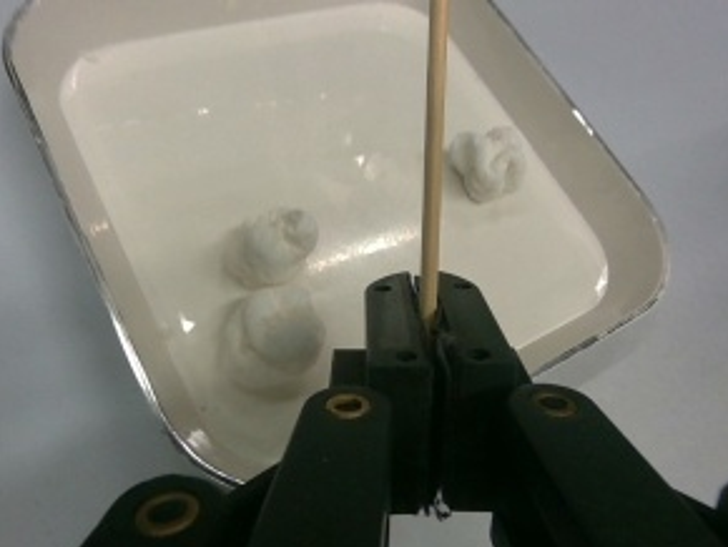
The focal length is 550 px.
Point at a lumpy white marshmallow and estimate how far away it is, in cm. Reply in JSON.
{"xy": [485, 156], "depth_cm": 16.3}
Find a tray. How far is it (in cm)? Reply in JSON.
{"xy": [219, 109], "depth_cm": 16.2}
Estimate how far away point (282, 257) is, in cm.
14.0
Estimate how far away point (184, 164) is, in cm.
15.2
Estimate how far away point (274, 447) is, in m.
0.126
